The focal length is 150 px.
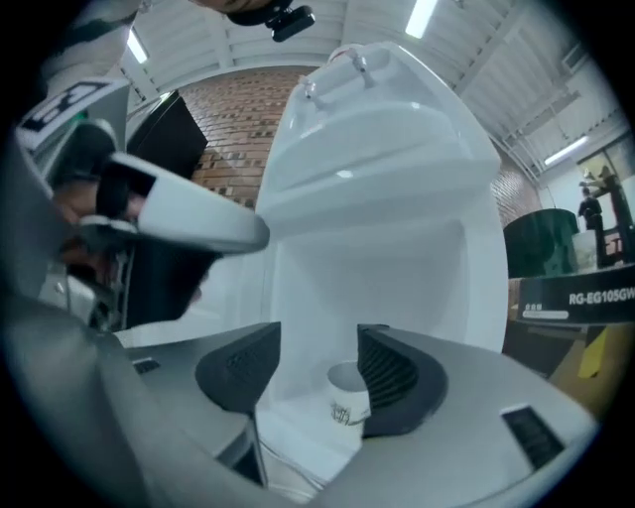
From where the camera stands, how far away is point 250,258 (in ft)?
0.764

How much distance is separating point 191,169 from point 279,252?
0.914 meters

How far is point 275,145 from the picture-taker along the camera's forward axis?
245 mm

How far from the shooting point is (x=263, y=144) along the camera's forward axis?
0.719m

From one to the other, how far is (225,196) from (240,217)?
0.736 metres

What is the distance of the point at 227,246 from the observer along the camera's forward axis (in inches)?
3.40

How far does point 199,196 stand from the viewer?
0.069 metres

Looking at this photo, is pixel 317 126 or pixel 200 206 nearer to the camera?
pixel 200 206

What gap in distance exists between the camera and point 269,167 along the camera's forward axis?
0.763ft

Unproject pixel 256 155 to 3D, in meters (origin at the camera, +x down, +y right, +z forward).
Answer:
(-0.518, -0.331, 0.703)

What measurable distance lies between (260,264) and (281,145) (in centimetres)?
21.9

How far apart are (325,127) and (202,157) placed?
910 millimetres

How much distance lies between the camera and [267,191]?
0.709 ft

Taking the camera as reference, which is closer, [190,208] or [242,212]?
[190,208]

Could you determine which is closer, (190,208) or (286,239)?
(190,208)

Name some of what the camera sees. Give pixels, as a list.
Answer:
- white paper cup (346, 399)

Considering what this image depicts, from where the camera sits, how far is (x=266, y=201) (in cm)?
21.2

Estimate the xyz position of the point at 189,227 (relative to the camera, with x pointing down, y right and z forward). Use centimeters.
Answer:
(-1.2, -6.8, 6.4)
